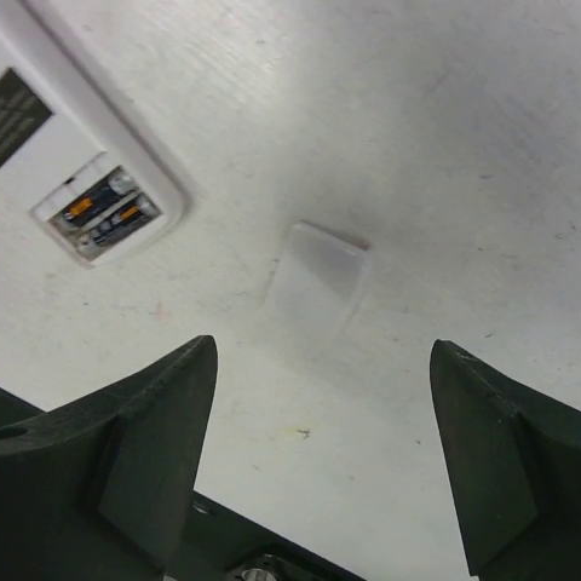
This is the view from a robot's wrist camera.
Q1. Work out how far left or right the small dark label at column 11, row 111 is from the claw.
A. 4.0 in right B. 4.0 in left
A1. B. 4.0 in left

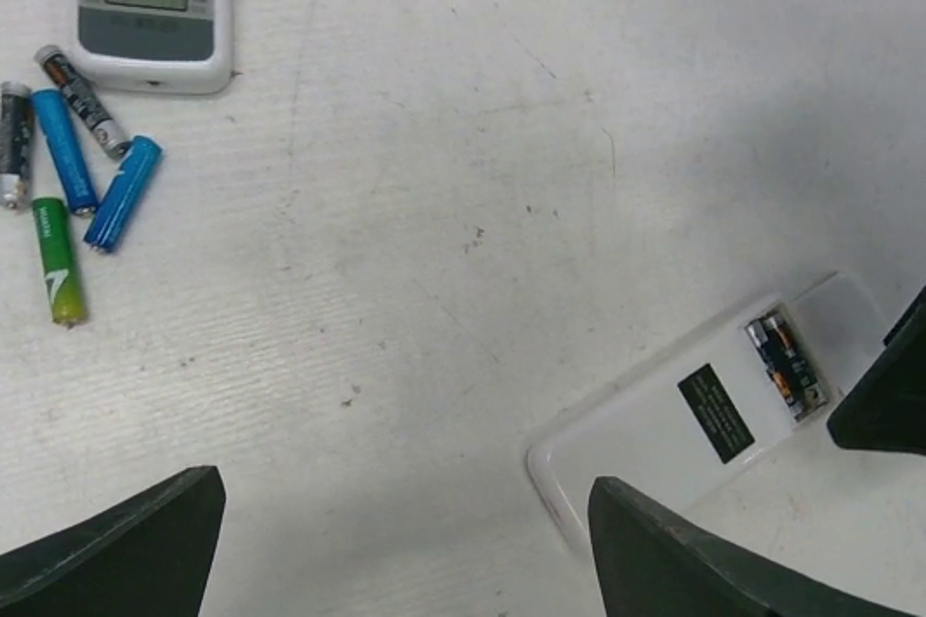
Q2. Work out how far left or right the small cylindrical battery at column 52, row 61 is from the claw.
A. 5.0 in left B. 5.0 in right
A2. A. 5.0 in left

